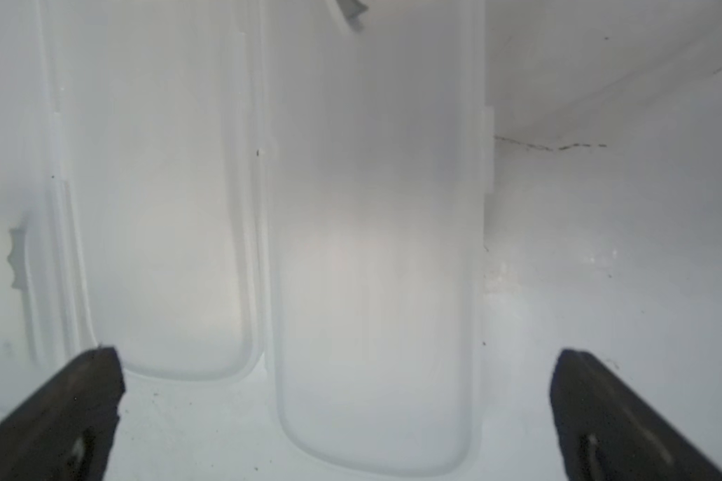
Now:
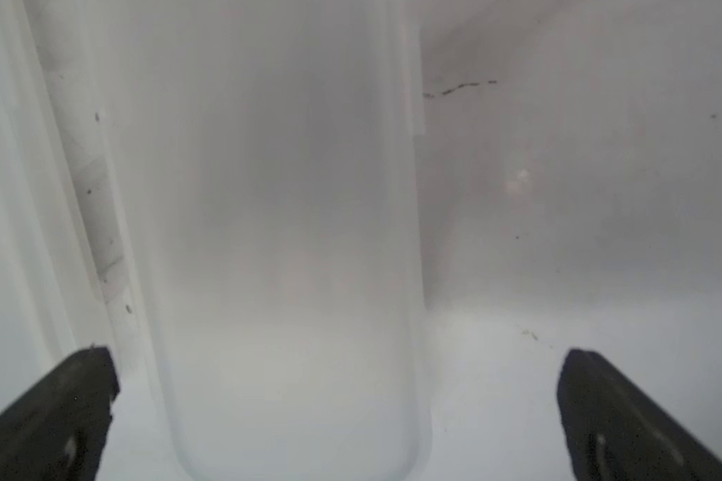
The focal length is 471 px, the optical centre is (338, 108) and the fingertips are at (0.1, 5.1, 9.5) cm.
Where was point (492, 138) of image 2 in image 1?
[592, 192]
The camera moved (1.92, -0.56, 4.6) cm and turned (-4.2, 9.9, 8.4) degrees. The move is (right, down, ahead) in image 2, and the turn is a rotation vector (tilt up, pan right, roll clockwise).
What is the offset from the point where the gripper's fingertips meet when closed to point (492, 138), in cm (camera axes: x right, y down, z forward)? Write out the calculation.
In image 1: (592, 192)
Lens distortion: small, but non-square pixels can throw off triangulation
Estimated depth: about 12.1 cm
Right of the camera = (x - centre x) * depth / focal length = (492 - 338) * 12.1 / 471 = 4.0 cm
Down from the camera = (y - centre y) * depth / focal length = (138 - 108) * 12.1 / 471 = 0.8 cm
From the fingertips = (right, down, depth) - fingertips = (4.0, 0.8, 12.1) - (0.1, 5.1, 9.5) = (3.9, -4.3, 2.6) cm
Is that point where the fingertips would close? no
